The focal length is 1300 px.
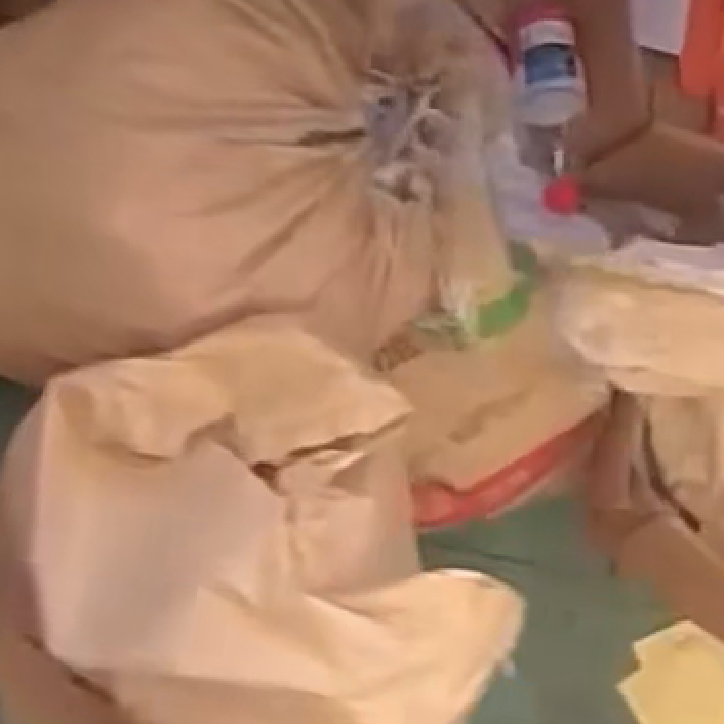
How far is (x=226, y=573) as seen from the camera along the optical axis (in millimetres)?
898

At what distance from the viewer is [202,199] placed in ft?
3.116

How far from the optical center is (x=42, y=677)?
1028 mm

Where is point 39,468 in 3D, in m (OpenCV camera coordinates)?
(-0.243, 0.080, 0.991)

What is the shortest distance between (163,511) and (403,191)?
0.291 m

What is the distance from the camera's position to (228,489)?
0.927m

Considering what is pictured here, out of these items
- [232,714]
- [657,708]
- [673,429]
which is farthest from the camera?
[657,708]

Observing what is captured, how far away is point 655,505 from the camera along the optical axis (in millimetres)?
1121

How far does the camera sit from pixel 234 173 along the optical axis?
0.954m

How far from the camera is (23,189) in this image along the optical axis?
0.988 meters

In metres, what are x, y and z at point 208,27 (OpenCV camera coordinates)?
(-0.112, -0.244, 0.947)

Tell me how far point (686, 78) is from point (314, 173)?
0.487m

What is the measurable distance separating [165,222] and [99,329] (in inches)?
4.59

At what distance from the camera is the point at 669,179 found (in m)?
1.150

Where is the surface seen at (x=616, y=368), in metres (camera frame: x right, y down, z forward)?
(0.169, 0.004, 0.862)

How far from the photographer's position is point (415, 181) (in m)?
0.943

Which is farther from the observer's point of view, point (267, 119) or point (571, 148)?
point (571, 148)

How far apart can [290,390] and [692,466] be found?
387mm

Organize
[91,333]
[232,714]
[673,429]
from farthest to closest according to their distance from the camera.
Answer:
[673,429]
[91,333]
[232,714]

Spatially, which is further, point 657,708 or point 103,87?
point 657,708

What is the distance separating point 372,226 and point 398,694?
0.344 m

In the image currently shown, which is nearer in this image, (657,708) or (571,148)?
(571,148)

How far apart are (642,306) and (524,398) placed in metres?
0.365
